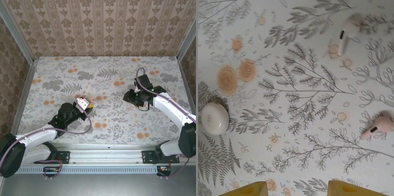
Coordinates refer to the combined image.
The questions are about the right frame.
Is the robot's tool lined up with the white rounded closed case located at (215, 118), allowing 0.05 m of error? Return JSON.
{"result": false}
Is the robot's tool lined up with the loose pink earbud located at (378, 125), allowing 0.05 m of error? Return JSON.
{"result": false}
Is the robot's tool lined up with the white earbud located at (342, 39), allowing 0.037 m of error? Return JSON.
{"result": false}
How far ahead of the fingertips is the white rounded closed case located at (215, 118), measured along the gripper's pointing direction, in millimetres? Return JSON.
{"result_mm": 178}
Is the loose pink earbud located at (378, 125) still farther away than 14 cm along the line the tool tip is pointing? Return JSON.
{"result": false}
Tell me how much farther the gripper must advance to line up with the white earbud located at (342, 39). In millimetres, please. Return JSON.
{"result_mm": 120}
